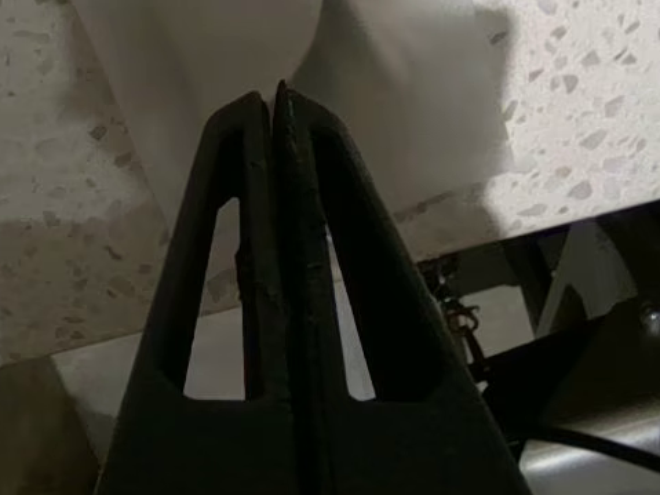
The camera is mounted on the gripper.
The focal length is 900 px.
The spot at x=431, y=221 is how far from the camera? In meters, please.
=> Close to 0.19 meters.
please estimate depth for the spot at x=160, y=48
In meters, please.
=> Looks like 0.15 meters.
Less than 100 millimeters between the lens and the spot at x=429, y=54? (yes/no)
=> No
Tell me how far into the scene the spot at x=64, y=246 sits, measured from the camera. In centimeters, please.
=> That's 18 centimeters.
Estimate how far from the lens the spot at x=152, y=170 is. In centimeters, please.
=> The depth is 16 centimeters.
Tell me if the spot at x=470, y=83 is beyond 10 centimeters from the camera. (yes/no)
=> Yes
